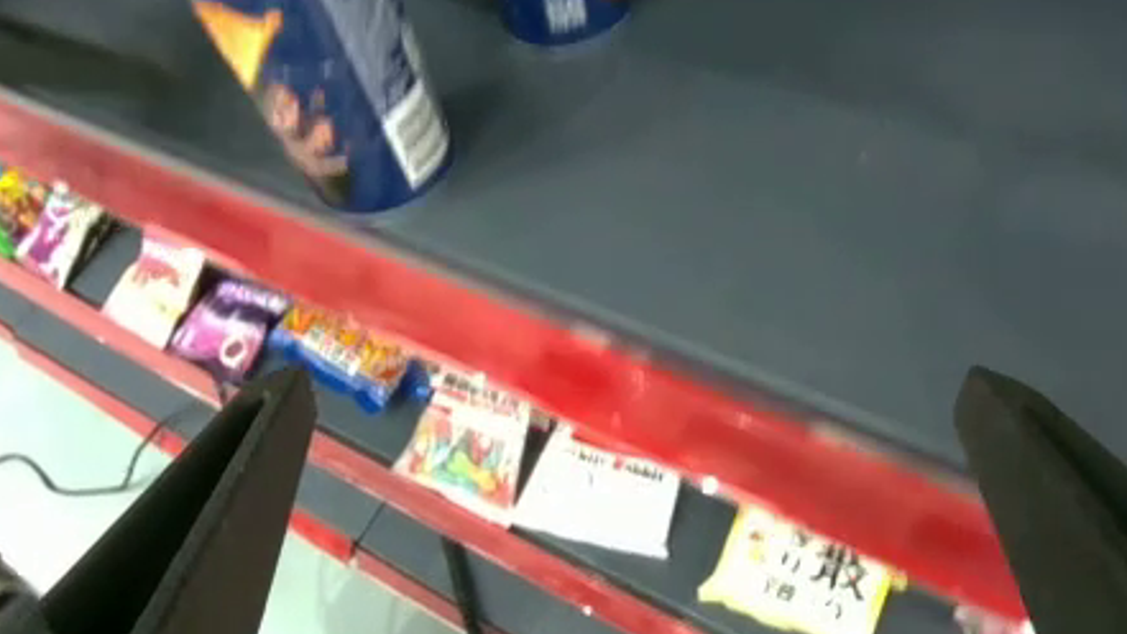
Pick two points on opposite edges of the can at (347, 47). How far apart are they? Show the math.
Physical span ~ 5.9 cm
Edge pixels: (255, 101), (404, 15)
Apparent span = sqrt((404 - 255)**2 + (101 - 15)**2) = 172 px
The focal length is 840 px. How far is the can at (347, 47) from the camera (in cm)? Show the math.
Depth = focal length * physical span / apparent span = 840 * 5.9 / 172 = 28.8 cm
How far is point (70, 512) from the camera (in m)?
1.44
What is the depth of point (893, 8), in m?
0.35
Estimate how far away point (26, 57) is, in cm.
43.6
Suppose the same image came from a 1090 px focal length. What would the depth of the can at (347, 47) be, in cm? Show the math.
Depth = focal length * physical span / apparent span = 1090 * 5.9 / 172 = 37.4 cm
